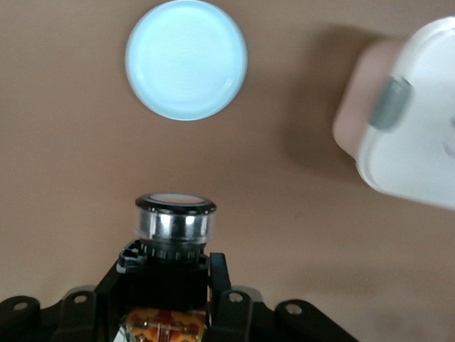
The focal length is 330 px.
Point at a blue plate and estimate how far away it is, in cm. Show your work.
Pixel: (186, 57)
Opposite edges: (125, 59), (246, 59)
Size in pixels = 246 - 125 = 121 px
Physical size ≈ 19.1 cm
Depth = focal length × physical size / size in pixels = 330 × 19.1 / 121 = 52.1 cm
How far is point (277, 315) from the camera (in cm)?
11.0
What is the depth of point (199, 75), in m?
0.537
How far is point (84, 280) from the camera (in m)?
0.673
